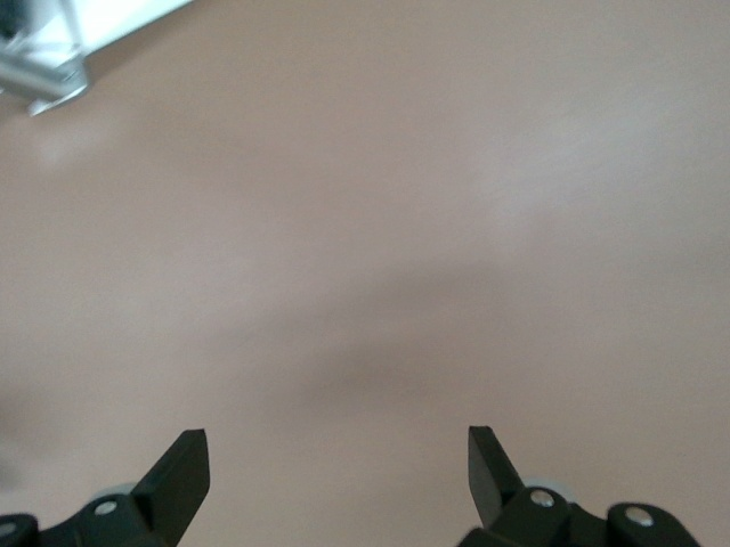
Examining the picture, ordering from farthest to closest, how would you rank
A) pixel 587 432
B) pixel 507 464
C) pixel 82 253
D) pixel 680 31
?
pixel 82 253, pixel 587 432, pixel 680 31, pixel 507 464

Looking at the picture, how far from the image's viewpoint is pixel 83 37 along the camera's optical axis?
0.474m

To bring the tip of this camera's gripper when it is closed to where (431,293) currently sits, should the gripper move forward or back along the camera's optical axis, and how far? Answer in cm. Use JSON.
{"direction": "forward", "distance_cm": 27.9}

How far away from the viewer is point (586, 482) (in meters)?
0.428

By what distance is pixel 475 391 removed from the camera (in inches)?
17.52

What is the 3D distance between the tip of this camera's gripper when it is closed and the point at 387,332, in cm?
29.7

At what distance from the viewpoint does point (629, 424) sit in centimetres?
41.4

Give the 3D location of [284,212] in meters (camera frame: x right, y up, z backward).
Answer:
(-0.089, 0.067, -0.469)

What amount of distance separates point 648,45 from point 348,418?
0.452m

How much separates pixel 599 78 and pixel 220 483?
0.588m

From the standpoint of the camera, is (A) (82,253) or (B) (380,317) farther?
(A) (82,253)

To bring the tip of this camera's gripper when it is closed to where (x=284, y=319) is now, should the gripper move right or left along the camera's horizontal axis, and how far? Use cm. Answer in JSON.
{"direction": "left", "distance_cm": 8.0}

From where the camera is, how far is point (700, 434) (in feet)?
1.316

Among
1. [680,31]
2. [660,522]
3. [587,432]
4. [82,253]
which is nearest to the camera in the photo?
[660,522]

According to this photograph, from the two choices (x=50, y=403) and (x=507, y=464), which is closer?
(x=507, y=464)

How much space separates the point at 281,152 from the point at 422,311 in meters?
0.222

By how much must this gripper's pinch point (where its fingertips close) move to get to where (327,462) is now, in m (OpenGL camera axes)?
(-0.034, -0.149, -0.328)

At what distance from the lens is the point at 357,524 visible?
491 millimetres

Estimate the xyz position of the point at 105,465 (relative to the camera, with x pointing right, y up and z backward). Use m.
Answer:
(-0.335, -0.243, -0.558)

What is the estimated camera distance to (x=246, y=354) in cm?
49.9

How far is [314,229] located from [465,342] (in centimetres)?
19.4

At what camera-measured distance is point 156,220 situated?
1.647 ft

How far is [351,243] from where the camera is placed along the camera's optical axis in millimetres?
457

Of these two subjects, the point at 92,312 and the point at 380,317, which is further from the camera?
the point at 92,312

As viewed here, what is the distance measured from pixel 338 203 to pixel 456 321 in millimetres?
170

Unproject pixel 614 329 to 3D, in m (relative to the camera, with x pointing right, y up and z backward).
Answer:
(0.229, -0.051, -0.408)

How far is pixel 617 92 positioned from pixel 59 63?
0.569 m
